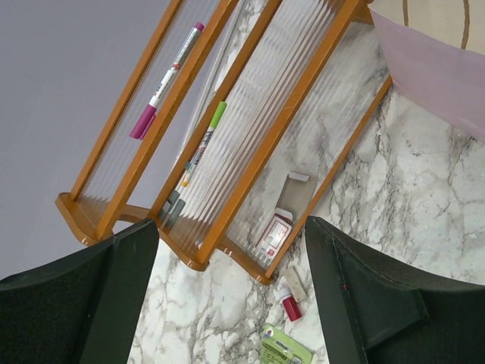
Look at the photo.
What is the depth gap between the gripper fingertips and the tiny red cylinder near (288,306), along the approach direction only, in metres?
0.074 metres.

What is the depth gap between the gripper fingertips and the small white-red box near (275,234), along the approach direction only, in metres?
0.181 metres.

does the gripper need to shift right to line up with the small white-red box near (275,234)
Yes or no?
Yes.

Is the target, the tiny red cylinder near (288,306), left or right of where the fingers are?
Right.

